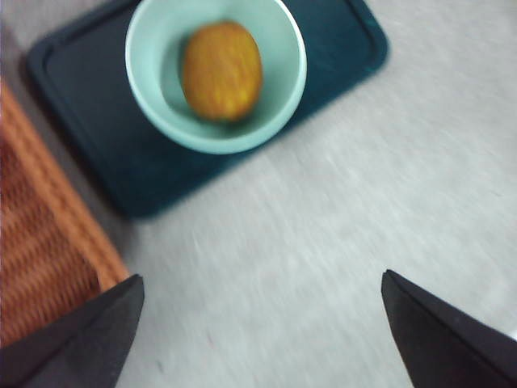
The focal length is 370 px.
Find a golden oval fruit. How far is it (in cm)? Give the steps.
Location: (222, 72)
Opposite edges: (218, 119), (226, 21)
Apparent span = √((226 − 218)² + (119 − 21)²) = 98 px
Actual span ≈ 7.3 cm
Distance = focal length × actual span ÷ apparent span = 370 × 7.3 ÷ 98 = 27.6 cm
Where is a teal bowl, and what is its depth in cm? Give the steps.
Location: (154, 48)
Opposite edges: (128, 77), (305, 77)
Apparent span = 305 − 128 = 177 px
Actual span ≈ 12.0 cm
Distance = focal length × actual span ÷ apparent span = 370 × 12.0 ÷ 177 = 25.1 cm
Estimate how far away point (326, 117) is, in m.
0.317
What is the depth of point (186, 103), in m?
0.288
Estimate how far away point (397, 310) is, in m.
0.109
